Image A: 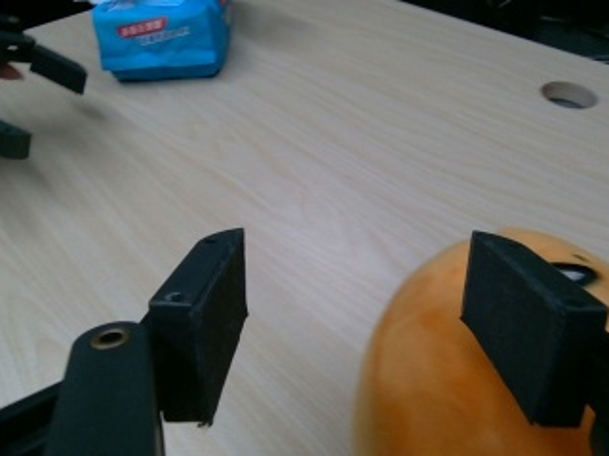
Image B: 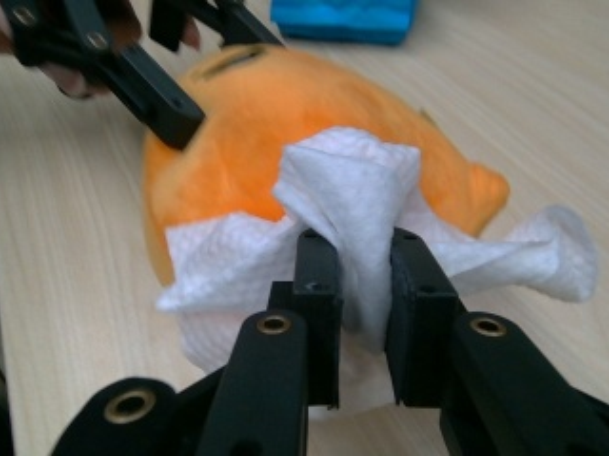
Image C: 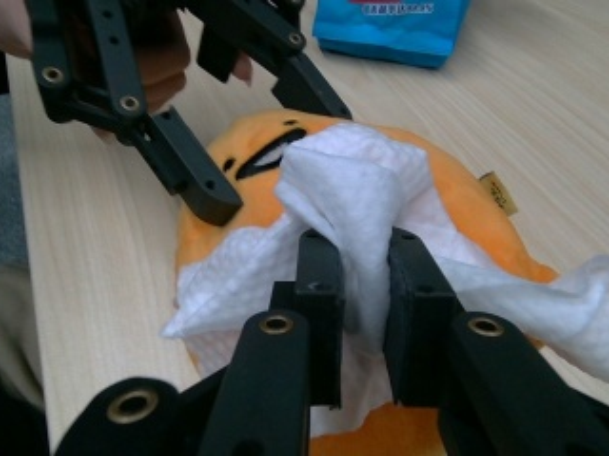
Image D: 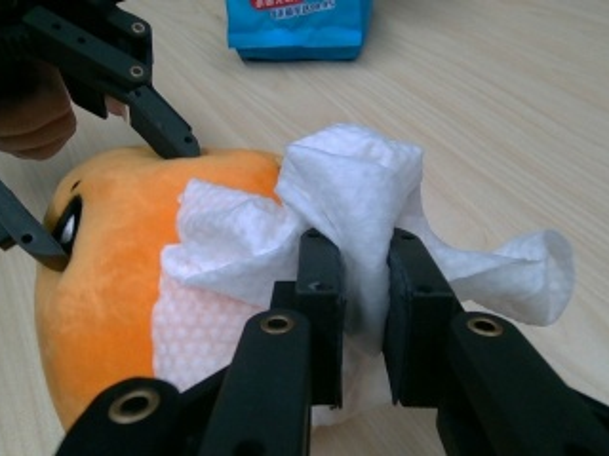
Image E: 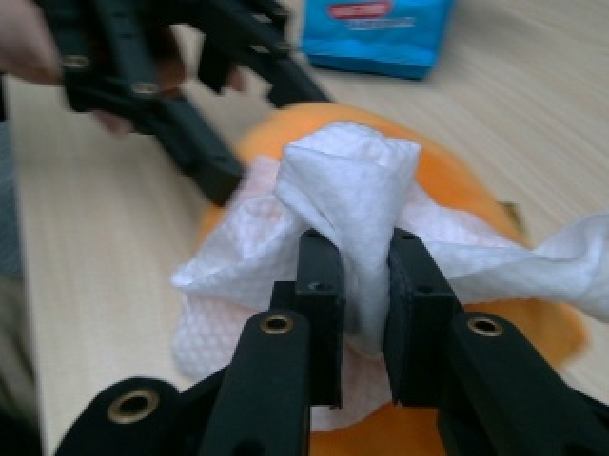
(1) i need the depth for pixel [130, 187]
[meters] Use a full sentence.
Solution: Looking through the camera, pixel [130, 187] is about 0.274 m away.
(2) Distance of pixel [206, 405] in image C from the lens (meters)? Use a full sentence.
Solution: The distance from the camera to pixel [206, 405] in image C comes out to 0.063 m.
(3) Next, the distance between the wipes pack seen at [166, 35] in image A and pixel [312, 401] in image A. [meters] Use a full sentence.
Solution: A string stretched from the wipes pack seen at [166, 35] in image A to pixel [312, 401] in image A would measure 0.350 m.
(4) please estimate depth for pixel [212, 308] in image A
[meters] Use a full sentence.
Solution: By my estimate, pixel [212, 308] in image A is 0.074 m from the camera.
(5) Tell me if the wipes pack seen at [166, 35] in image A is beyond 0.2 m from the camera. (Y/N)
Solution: Y.
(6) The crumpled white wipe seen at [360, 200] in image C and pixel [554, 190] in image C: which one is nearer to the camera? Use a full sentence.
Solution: Comparing how far the crumpled white wipe seen at [360, 200] in image C and pixel [554, 190] in image C are from the camera, the nearer is the crumpled white wipe seen at [360, 200] in image C.
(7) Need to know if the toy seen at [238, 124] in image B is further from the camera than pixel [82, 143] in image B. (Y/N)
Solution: N.
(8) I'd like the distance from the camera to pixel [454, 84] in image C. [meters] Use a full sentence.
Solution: The range from the camera to pixel [454, 84] in image C is 0.322 m.
